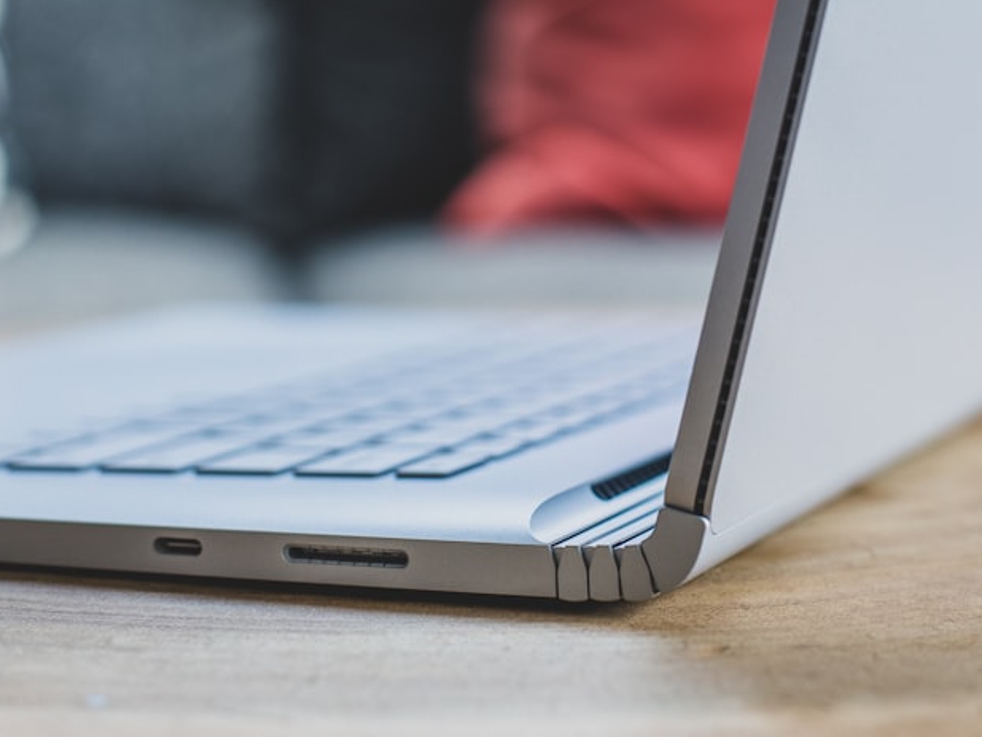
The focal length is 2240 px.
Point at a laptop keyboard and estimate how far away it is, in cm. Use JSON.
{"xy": [373, 417], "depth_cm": 47.6}
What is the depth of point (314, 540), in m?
0.41
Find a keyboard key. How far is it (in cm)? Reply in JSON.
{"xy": [97, 448], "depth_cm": 45.7}
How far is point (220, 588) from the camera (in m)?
0.41
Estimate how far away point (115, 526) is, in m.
0.42
